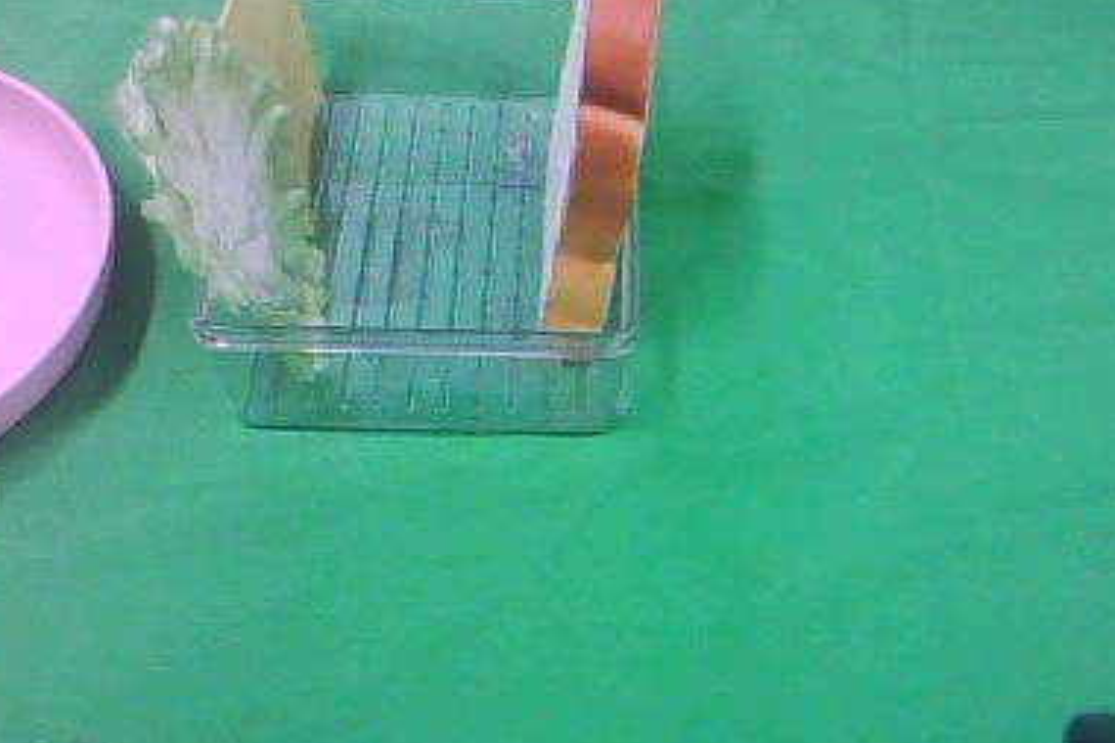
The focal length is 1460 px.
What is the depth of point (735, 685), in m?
0.403
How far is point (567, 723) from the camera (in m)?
0.395
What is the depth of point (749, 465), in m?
0.455
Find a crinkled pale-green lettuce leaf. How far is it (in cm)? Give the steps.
Pixel: (200, 113)
Edges: (173, 18), (267, 317)
Apparent size = √((267 - 173)² + (317 - 18)²) = 313 px
True size ≈ 9.1 cm
Distance = focal length × true size / apparent size = 1460 × 9.1 / 313 = 42.4 cm
